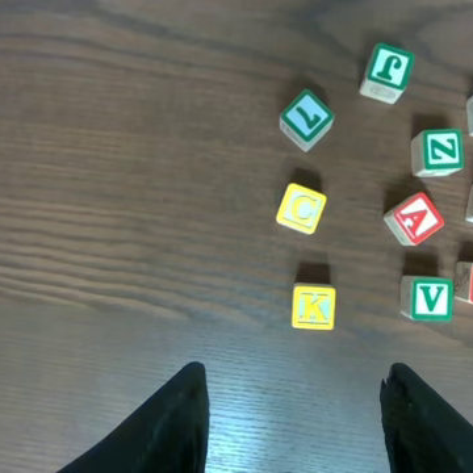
If the green-faced block at x=427, y=300 were picked up and set down at the yellow-lettered cube at x=302, y=205, it would have traveled across the image to the left.
The vertical direction in the picture that takes the green-faced block at x=427, y=300 to the yellow-lettered cube at x=302, y=205 is up.
